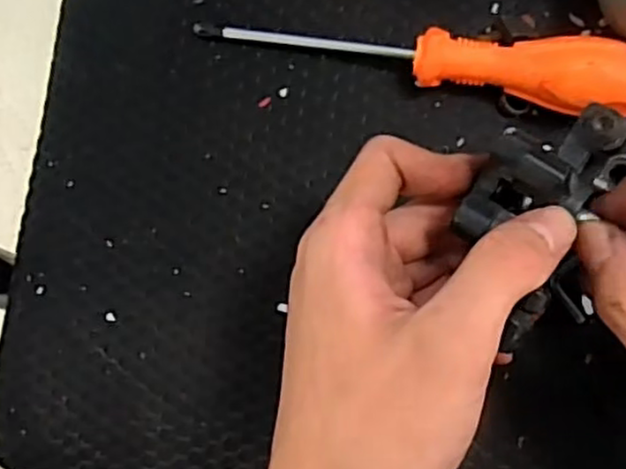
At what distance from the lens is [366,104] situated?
1.024 ft

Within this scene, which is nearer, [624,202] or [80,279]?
[624,202]

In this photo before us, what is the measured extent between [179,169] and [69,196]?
0.171 ft

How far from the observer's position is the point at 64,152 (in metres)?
0.318

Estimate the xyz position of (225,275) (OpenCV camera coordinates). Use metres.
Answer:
(-0.038, 0.018, 0.305)

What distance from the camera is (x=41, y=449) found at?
1.021 feet

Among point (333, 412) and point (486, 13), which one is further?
point (486, 13)

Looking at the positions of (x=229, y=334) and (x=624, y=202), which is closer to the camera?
(x=624, y=202)

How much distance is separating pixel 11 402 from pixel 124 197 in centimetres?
10.6

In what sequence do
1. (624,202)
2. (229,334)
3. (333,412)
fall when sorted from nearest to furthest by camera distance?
1. (333,412)
2. (624,202)
3. (229,334)

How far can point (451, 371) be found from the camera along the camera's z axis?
0.180 meters

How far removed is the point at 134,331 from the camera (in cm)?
30.7

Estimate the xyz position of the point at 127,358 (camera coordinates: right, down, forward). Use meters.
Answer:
(-0.080, 0.054, 0.306)

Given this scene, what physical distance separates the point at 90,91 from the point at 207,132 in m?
0.056

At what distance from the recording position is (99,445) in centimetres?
30.7

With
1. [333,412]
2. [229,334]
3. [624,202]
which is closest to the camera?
[333,412]

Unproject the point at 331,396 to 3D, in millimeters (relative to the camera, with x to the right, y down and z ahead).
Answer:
(5, 46, 197)

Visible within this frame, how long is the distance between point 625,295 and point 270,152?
0.164 metres

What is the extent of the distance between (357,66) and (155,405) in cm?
17.3

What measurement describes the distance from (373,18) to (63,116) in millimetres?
147

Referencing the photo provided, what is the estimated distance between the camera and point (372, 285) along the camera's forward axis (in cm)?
20.4

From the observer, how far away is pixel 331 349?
200 millimetres

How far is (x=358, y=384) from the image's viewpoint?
19.1cm
